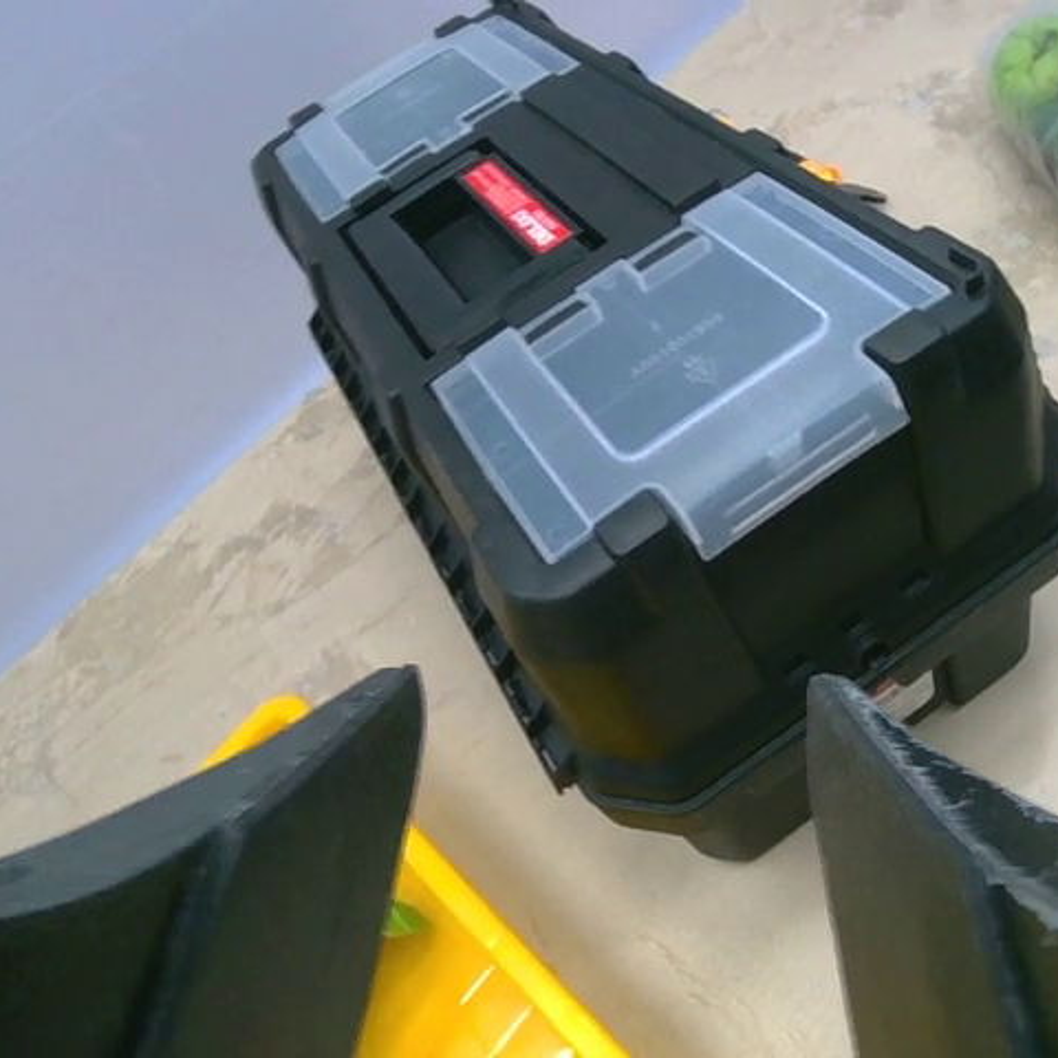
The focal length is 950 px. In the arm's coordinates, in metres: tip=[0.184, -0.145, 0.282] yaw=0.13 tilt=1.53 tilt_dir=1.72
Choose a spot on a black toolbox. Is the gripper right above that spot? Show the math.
Black toolbox: at (691, 384)
Spot straight below the gripper: (881, 1048)
Offset right in the image ≈ -0.005 m
Offset up in the image ≈ 0.140 m
Image right, in the arm's axes = (cos(yaw), sin(yaw)) = (cos(0.13), sin(0.13)) = (0.992, 0.130)
Image up, in the arm's axes = (-sin(yaw), cos(yaw)) = (-0.130, 0.992)
Move = offset right × image right + offset up × image up = -0.005 × (0.992, 0.130) + 0.140 × (-0.130, 0.992) = (-0.023, 0.138) m
Goal = tip + move = (0.184, -0.145) + (-0.023, 0.138) = (0.161, -0.007) m
Distance to move = √((-0.023)² + 0.138²) = 0.140 m
Lined up (within 0.02 m)? 0.140 ≥ 0.02, so no
